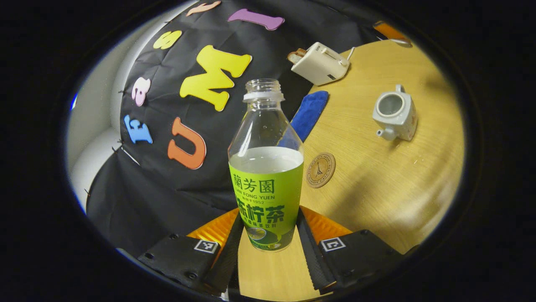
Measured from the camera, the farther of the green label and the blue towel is the blue towel.
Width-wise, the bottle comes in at 5.2 centimeters.
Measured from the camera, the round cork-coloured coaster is 28.1 centimeters away.
